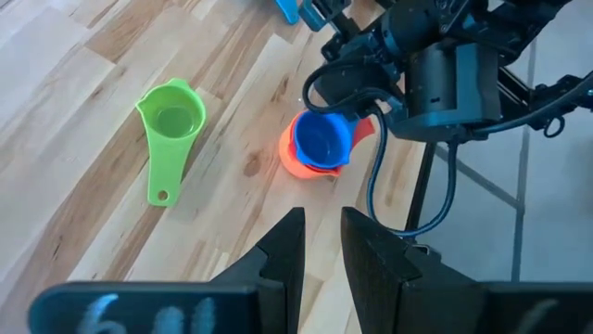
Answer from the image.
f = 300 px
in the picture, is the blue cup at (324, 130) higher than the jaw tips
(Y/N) Y.
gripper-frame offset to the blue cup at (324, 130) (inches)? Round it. It's 1 inch right, 1 inch down and 10 inches forward.
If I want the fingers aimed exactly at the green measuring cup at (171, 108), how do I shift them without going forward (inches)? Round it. Slide 6 inches left and 0 inches up.
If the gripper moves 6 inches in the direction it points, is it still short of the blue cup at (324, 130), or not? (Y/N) Y
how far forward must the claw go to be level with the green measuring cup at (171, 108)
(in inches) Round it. 10 inches ahead.
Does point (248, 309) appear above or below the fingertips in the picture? In the picture, point (248, 309) is below the fingertips.
